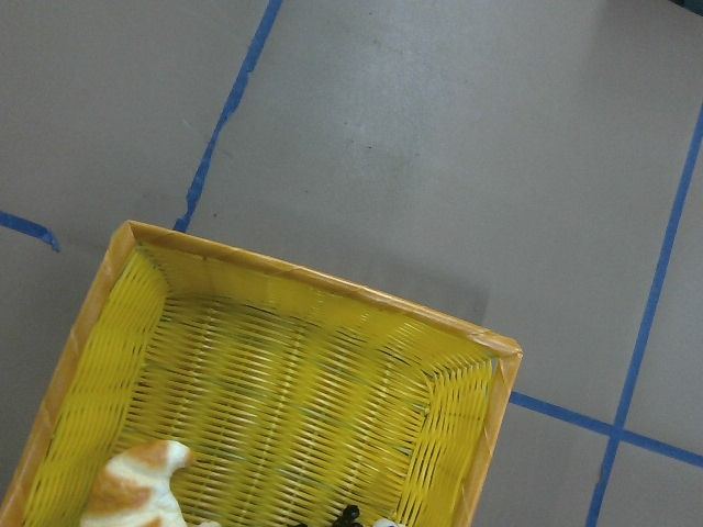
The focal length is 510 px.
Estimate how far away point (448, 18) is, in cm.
44.5
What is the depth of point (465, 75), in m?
0.443
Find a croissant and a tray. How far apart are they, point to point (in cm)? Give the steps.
Croissant: pixel (137, 493), depth ≈ 32.6 cm
Tray: pixel (317, 279), depth ≈ 33.6 cm
Difference in the image plane ≈ 17.9 cm
Depth difference = 33.6 − 32.6 = 1.0 cm
Total distance = √(difference in the image plane² + depth difference²) = √(17.9² + 1.0²) = 17.9 cm
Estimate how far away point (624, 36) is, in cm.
47.2
